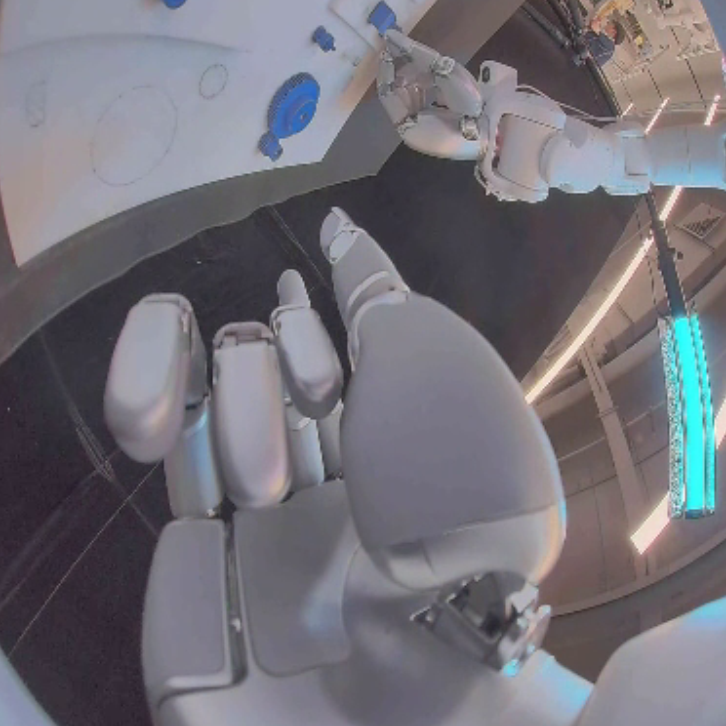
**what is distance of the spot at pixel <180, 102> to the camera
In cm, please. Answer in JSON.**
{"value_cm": 11.4}

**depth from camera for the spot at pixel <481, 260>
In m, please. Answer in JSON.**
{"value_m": 1.077}

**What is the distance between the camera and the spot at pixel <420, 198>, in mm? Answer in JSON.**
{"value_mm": 990}

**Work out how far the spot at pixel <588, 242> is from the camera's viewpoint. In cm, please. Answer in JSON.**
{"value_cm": 99.6}

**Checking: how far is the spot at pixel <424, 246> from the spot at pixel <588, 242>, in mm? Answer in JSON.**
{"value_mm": 907}

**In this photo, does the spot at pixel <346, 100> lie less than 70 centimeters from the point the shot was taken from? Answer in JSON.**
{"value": true}

